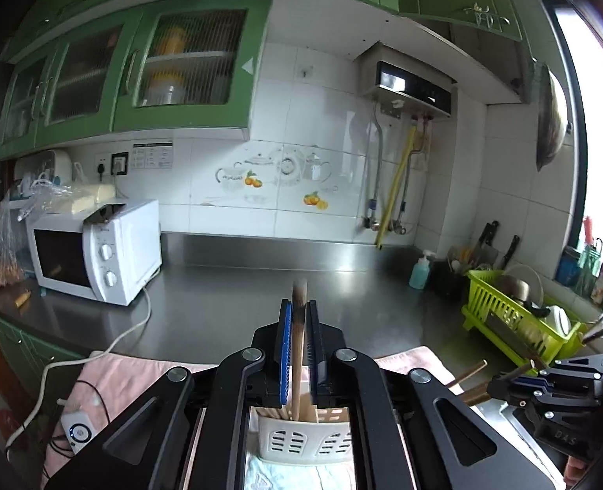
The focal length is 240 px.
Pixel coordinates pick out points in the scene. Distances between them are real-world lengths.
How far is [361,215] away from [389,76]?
1.850 feet

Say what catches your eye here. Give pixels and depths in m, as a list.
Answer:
- white utensil caddy (305, 436): 0.209 m

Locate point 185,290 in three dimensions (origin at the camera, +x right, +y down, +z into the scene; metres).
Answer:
(-0.361, 0.142, 0.683)

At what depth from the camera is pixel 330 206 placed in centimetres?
93.5

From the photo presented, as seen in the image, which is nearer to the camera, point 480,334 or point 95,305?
point 95,305

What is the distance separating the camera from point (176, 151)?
745mm

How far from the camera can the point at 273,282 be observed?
32.87 inches

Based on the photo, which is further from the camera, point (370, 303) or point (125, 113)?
point (370, 303)

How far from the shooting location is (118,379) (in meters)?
0.30

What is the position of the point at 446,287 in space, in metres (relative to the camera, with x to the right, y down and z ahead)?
(0.591, 0.174, 0.850)

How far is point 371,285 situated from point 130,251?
0.83 metres

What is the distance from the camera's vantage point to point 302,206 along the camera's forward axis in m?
0.91

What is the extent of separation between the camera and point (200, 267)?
2.808 ft

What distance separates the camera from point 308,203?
915 mm

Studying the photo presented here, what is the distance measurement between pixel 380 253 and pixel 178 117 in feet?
3.00

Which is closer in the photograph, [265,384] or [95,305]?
[265,384]

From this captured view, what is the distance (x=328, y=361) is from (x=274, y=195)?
83.7 centimetres

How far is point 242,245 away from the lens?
893 millimetres
